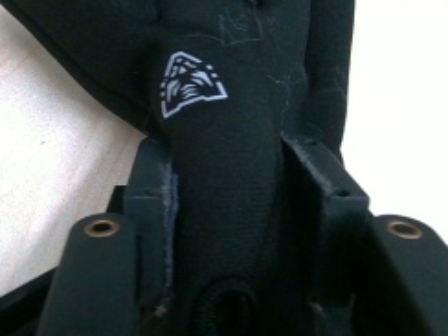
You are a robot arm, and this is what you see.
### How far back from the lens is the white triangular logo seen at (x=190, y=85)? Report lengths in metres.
~0.088 m

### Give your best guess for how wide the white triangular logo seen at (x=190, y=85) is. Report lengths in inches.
~0.5 in

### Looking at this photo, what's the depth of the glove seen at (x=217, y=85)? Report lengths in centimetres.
~8.7 cm

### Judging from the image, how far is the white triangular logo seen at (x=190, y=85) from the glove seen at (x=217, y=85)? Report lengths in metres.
~0.006 m

